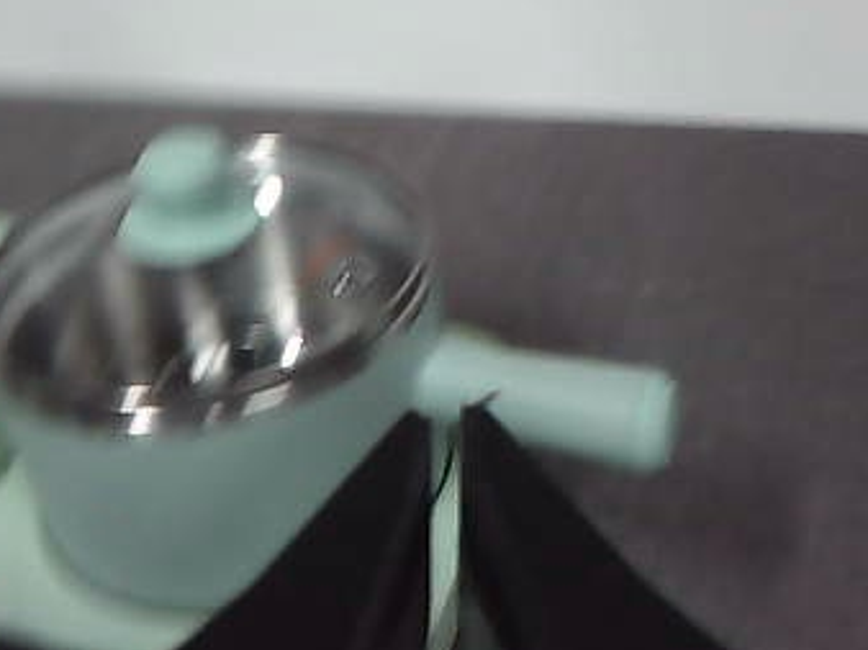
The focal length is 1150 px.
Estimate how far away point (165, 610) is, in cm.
37.8
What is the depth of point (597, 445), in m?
0.361
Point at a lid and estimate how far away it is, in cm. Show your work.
Pixel: (217, 283)
Opposite edges: (28, 399), (382, 175)
Span in pixels = sqrt((382 - 28)^2 + (399 - 175)^2) = 419 px
Physical span: about 14.4 cm
Distance from the camera = focal length * physical span / span in pixels = 1150 * 14.4 / 419 = 39.5 cm
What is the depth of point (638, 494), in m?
0.484
